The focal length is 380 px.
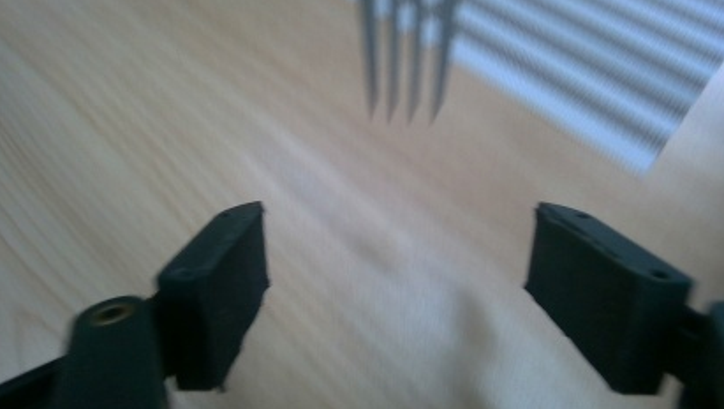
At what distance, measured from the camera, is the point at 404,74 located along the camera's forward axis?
0.18 metres

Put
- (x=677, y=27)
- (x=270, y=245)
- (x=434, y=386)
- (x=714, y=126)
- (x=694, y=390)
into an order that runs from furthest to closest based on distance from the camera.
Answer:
(x=677, y=27) → (x=714, y=126) → (x=270, y=245) → (x=434, y=386) → (x=694, y=390)

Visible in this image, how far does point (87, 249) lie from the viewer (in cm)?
13.7

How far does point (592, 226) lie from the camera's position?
3.23 inches

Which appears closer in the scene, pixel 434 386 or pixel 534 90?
pixel 434 386

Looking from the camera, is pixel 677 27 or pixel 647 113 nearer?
pixel 647 113

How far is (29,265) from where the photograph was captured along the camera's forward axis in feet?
0.44

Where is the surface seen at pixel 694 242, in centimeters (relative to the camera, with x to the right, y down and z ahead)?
(12.3, 1.4, 14.0)

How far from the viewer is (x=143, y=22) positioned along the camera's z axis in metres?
0.19

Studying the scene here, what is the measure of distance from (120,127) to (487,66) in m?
0.17

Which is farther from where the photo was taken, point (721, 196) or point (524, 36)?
point (524, 36)

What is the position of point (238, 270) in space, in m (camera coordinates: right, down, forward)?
(-0.025, 0.013, 0.077)

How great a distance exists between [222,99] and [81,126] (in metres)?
0.06

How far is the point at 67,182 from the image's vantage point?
15.0 centimetres

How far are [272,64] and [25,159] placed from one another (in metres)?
0.11

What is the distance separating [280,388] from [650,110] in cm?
18.9

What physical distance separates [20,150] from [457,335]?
187 mm

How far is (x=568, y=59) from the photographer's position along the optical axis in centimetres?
18.2

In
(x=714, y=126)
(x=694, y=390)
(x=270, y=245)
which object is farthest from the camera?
(x=714, y=126)

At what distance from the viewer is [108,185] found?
0.15 meters

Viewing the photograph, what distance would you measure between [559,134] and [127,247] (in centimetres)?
17.7

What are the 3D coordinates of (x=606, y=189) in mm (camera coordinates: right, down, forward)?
(97, -6, 150)

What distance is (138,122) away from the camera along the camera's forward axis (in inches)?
6.46
